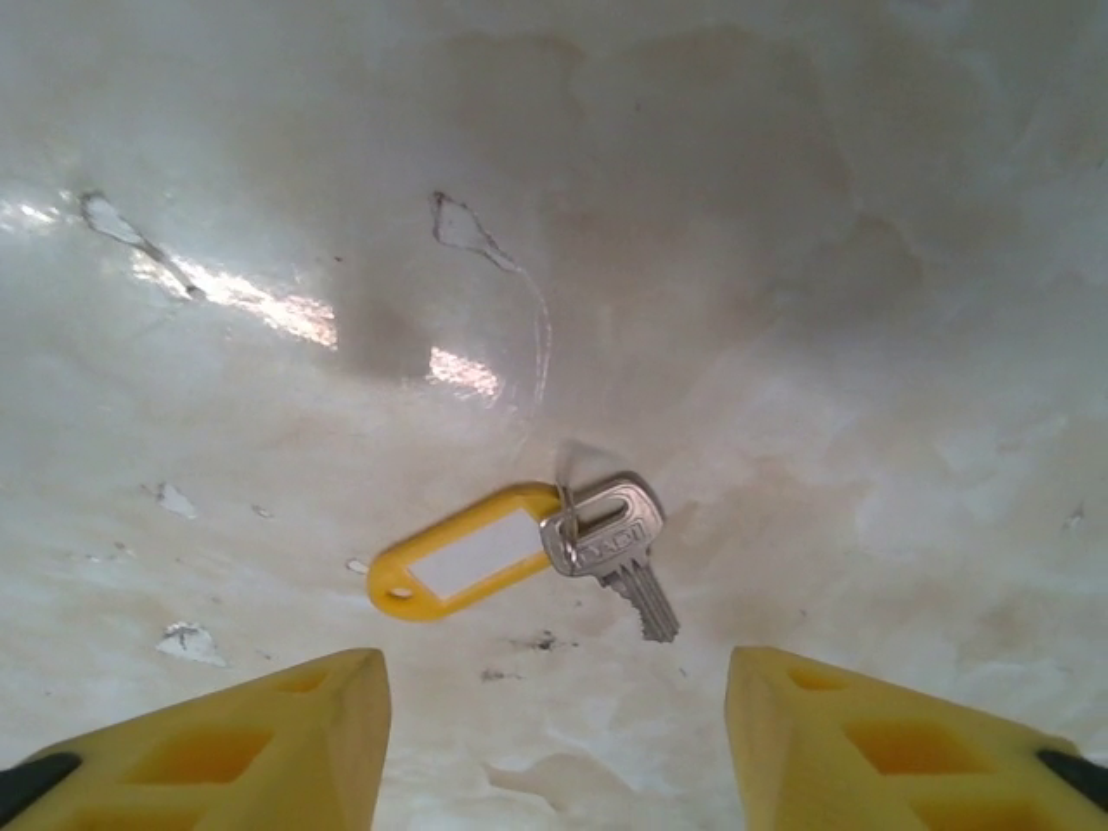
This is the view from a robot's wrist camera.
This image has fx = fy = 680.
Query: Next: overall length of the yellow key. Tell me briefly.
Result: 4.1 cm end to end.
Query: At what distance from the camera does the yellow key appear? Answer in a sentence.
Result: I'd estimate 14.5 cm.
